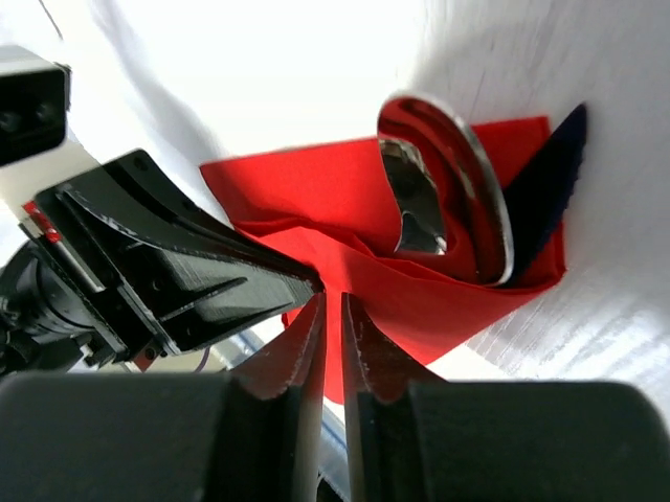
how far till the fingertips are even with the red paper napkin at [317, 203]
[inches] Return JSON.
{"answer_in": 1.3}
